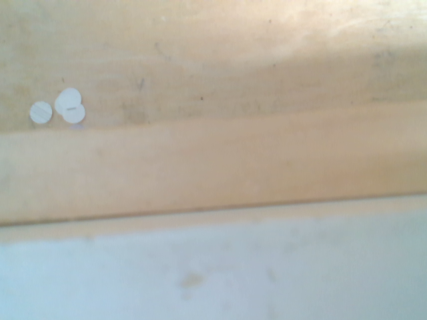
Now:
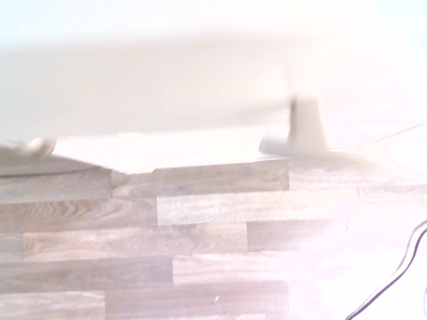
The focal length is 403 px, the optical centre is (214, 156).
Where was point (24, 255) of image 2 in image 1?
out of view
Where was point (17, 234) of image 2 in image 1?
out of view
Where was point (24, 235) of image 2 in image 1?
out of view
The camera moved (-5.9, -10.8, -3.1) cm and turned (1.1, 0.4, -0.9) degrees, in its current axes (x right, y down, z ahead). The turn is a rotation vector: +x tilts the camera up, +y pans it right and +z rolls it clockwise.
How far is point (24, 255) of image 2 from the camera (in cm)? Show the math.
Same point in image 1: out of view, so can't triangulate
Depth ≈ 88.3 cm
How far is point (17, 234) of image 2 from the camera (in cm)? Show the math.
Same point in image 1: out of view, so can't triangulate
Depth ≈ 88.6 cm
